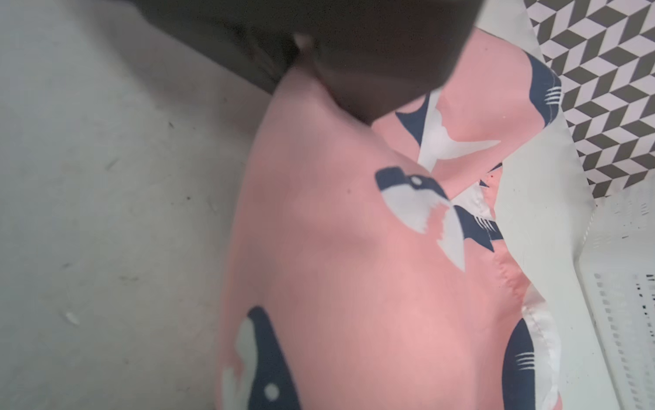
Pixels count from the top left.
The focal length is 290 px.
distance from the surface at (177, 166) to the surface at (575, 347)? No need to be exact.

389 mm.

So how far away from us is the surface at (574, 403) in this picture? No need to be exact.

273 mm.

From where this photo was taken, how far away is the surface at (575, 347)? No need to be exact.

300 mm.

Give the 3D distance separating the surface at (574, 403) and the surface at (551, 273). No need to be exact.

111 mm.

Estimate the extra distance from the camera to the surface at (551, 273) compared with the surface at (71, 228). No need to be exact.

224 mm.

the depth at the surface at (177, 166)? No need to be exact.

94 mm.

